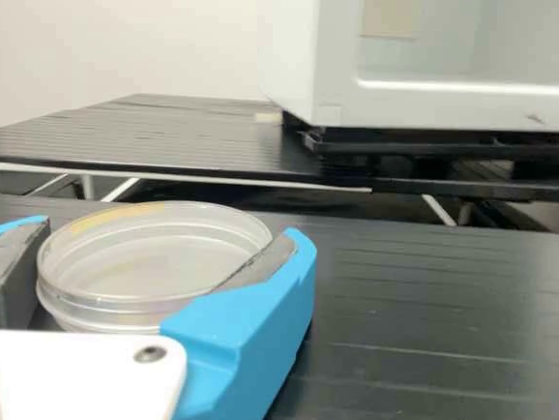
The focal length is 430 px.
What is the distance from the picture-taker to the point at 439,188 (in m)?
0.389

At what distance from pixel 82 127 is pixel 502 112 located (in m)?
0.485

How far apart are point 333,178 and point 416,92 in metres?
0.102

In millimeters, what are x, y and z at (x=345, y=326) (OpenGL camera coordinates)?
(27, -47, -177)

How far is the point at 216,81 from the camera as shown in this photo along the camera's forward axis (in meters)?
0.989

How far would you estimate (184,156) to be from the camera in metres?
0.439

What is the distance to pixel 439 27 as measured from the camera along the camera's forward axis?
61.3 centimetres

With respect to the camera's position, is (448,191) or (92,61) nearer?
(448,191)

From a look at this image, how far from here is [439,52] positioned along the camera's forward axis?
0.627 meters

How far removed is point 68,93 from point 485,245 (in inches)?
39.35

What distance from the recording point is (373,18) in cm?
59.3

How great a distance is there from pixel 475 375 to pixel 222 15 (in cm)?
93.4

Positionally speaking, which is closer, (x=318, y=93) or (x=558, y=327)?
(x=558, y=327)

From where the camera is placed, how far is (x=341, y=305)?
19.1 cm

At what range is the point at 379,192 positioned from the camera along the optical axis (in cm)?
39.3

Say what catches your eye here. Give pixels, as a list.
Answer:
- petri dish [154,259]

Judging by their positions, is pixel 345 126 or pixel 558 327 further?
pixel 345 126

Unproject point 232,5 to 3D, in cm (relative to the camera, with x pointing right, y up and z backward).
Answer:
(-10.0, 43.6, -92.6)
